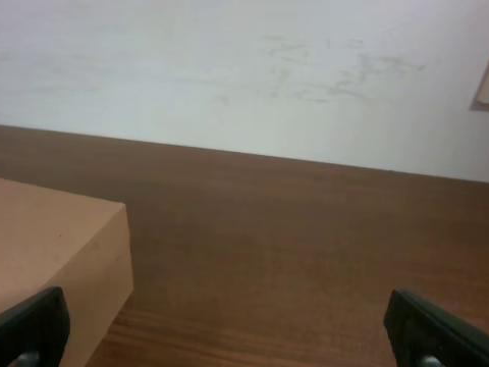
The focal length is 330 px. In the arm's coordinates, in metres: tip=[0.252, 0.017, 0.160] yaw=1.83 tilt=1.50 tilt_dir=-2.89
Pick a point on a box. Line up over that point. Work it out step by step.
Box: at (6, 238)
Going straight down, the gripper lands: below the picture
Gap right in the picture ≈ -0.145 m
Gap up in the picture ≈ 0.109 m
Picture right, in the arm's axes = (cos(yaw), sin(yaw)) = (cos(1.83), sin(1.83)) = (-0.256, 0.967)
Picture up, in the arm's axes = (-sin(yaw), cos(yaw)) = (-0.967, -0.256)
Move = gap right × picture right + gap up × picture up = -0.145 × (-0.256, 0.967) + 0.109 × (-0.967, -0.256) = (-0.068, -0.168) m
Target = tip + move = (0.252, 0.017) + (-0.068, -0.168) = (0.184, -0.151) m
Distance to move = √((-0.068)² + (-0.168)²) = 0.181 m
Lined up before moving (within 0.02 m)? 0.181 ≥ 0.02, so no
